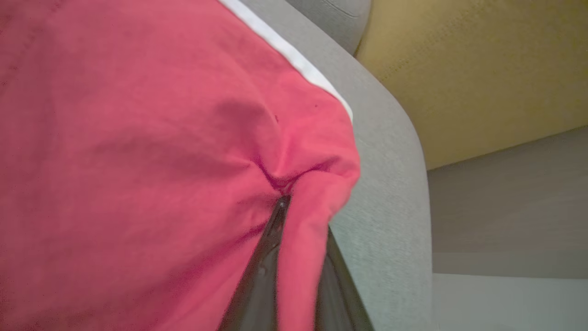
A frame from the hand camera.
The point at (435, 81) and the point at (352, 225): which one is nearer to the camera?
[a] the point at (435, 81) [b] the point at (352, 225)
b
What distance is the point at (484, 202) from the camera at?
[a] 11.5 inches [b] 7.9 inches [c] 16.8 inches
c
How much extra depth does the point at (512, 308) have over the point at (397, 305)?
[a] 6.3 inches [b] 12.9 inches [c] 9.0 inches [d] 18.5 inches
b
